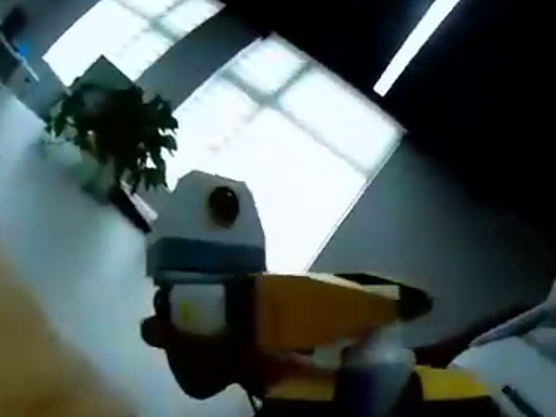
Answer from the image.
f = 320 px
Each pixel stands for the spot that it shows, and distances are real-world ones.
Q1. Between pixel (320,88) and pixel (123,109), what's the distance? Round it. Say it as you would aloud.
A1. Two hundred forty-nine centimetres.

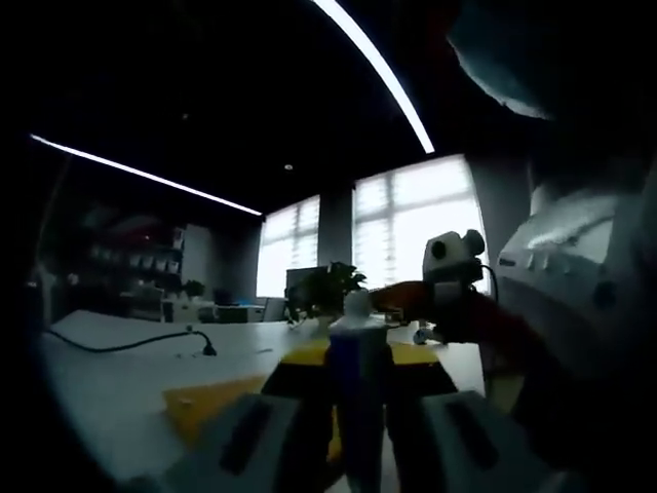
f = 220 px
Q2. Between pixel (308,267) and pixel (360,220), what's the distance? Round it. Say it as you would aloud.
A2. One hundred thirteen centimetres.

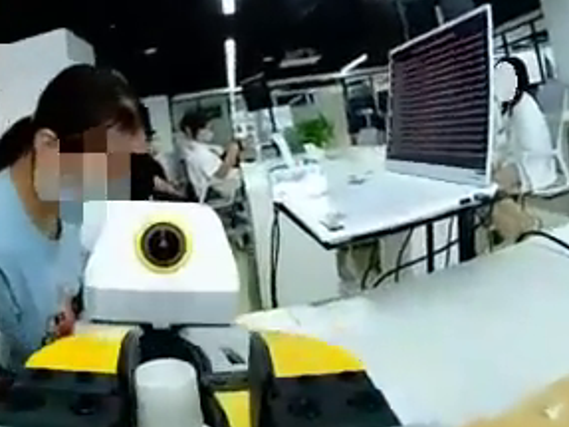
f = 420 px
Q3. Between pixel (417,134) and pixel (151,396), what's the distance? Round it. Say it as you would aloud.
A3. Seventy-two centimetres.

